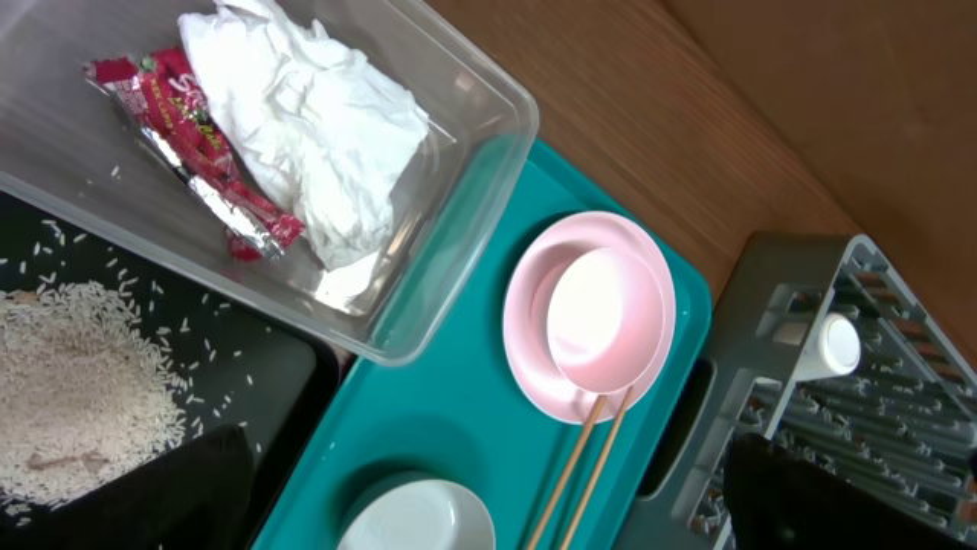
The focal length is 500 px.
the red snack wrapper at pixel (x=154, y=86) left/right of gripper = left
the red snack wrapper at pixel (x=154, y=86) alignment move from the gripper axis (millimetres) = 186 left, 47 up
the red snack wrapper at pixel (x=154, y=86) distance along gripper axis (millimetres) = 220
